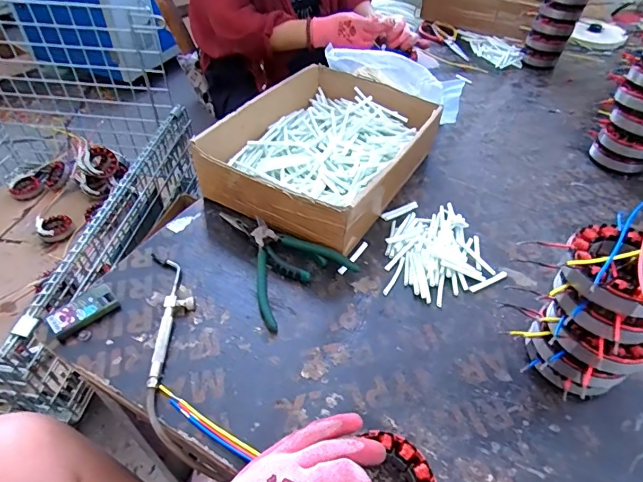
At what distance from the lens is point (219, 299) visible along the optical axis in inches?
18.95

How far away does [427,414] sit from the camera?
0.40 metres

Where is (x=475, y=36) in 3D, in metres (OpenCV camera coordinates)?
(0.387, -0.516, 1.054)

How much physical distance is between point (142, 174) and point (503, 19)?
3.151ft

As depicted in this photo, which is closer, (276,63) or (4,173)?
(276,63)

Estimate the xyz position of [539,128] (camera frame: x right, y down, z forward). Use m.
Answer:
(0.410, -0.212, 0.784)

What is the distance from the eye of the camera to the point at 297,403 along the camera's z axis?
400mm

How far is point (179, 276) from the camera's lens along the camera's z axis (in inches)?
19.36

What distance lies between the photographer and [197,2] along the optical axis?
3.128ft

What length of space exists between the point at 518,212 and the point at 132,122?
1071mm

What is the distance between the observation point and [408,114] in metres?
0.68

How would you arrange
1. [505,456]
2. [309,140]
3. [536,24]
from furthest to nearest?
[536,24] > [309,140] > [505,456]

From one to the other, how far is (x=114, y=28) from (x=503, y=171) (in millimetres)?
969

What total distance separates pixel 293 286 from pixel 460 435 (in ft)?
0.77

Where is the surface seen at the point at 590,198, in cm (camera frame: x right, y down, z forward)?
(41.6, -6.5, 64.6)

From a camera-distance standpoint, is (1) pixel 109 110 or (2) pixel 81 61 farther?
(1) pixel 109 110

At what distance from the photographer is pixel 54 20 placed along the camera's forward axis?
1004mm

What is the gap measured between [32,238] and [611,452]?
4.384 ft

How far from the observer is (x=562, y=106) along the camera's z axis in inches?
33.41

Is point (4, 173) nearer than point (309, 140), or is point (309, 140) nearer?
point (309, 140)

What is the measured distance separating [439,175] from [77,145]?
1140 mm

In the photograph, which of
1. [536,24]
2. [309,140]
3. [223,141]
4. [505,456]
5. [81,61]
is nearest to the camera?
[505,456]

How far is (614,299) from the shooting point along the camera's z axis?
328 millimetres
